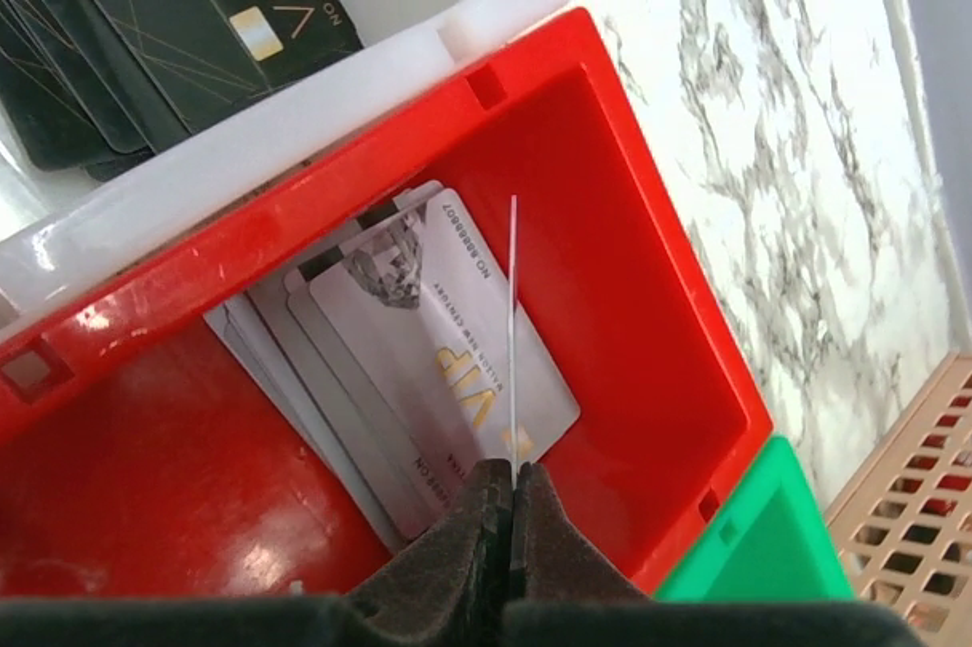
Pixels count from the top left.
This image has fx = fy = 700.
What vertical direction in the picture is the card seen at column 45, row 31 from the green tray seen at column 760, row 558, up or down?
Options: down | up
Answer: up
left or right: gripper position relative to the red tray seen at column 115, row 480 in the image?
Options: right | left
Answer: right
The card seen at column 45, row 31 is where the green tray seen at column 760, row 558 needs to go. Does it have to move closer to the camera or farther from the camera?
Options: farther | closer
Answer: closer
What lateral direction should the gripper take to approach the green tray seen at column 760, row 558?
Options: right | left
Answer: right
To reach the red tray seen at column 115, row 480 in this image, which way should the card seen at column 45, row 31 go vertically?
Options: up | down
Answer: down
